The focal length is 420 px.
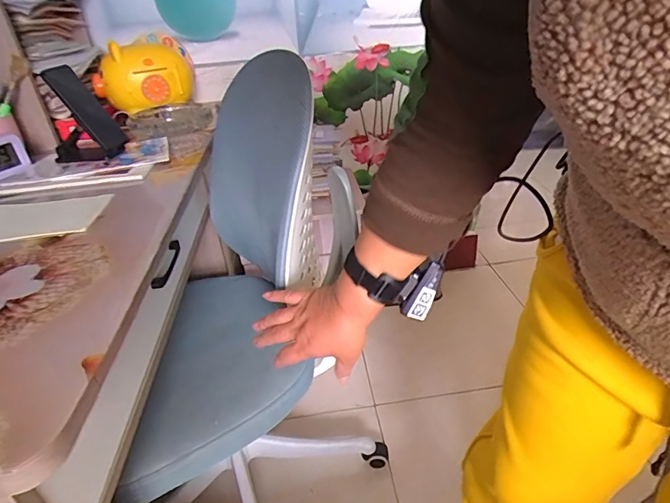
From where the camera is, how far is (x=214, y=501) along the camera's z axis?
3.320 ft

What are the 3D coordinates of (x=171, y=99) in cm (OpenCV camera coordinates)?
(-43.1, -40.0, 110.7)

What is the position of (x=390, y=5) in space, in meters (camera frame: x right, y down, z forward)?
(0.169, -0.751, 1.285)

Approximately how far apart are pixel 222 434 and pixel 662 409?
542 millimetres

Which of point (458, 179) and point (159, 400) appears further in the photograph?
point (159, 400)

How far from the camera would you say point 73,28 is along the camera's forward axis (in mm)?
1053

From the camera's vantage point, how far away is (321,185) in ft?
4.051

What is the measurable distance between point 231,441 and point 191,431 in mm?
61

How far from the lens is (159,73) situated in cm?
106.4

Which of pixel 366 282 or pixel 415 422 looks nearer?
pixel 366 282

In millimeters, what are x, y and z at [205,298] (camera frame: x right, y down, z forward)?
(-264, 96, 853)

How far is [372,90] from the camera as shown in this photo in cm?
137.0

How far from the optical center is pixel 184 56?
1.197 m

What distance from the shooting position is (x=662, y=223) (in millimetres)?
188

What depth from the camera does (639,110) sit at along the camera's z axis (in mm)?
161

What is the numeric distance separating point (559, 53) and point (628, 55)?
23 mm

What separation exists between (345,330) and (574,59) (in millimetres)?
356

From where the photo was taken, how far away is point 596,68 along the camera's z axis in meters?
0.162

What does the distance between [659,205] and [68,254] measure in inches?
22.66

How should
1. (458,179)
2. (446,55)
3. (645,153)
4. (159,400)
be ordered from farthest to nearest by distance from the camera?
(159,400) > (458,179) > (446,55) > (645,153)

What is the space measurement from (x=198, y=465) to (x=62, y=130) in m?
0.831

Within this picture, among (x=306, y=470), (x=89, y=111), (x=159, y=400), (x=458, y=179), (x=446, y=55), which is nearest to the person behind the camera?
(x=446, y=55)

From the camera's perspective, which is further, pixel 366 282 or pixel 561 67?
pixel 366 282
